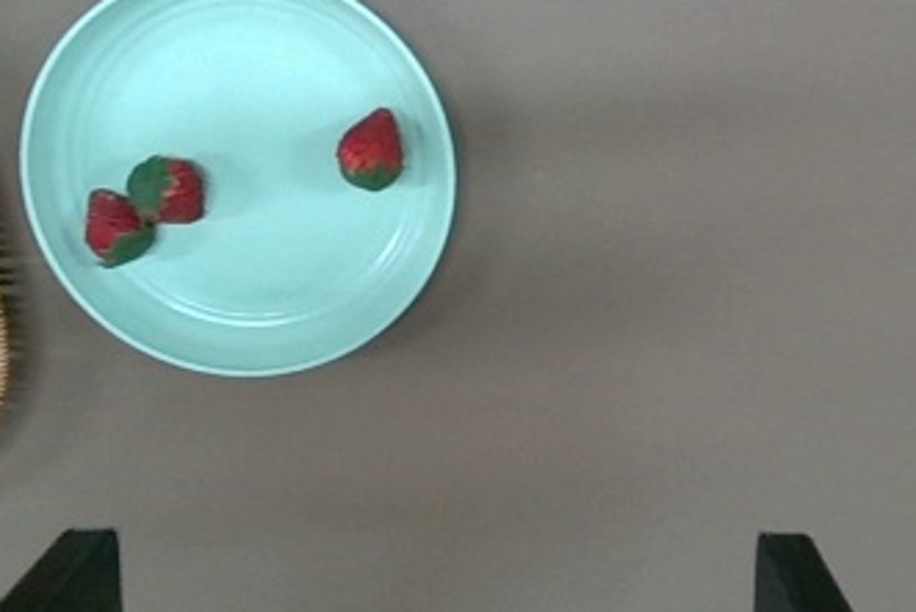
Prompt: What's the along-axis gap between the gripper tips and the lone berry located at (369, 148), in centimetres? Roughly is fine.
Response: 32

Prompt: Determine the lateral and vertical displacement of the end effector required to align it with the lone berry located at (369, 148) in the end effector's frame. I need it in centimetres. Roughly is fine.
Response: left: 5, then up: 4

